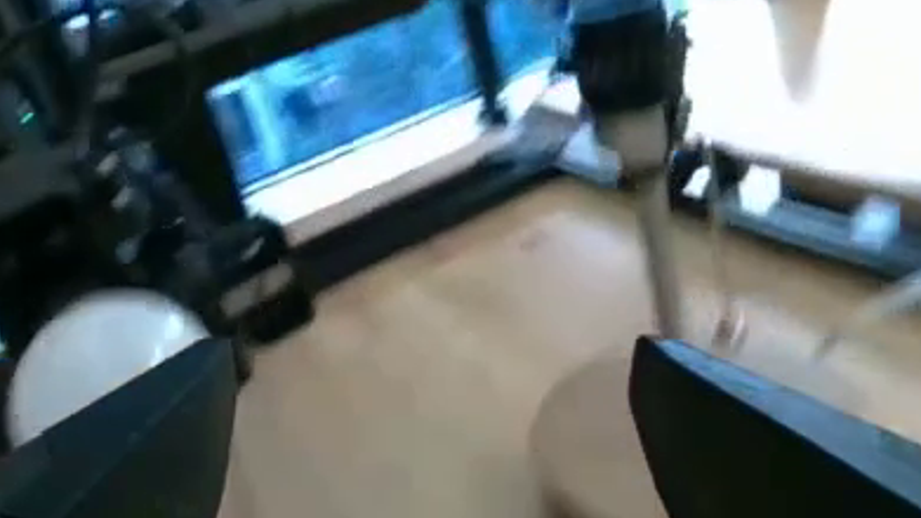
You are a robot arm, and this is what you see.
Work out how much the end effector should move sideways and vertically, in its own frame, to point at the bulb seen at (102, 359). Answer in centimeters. It's 8.6 cm to the left and 5.2 cm down.
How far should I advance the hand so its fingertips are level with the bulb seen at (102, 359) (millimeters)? Roughly 93 mm.
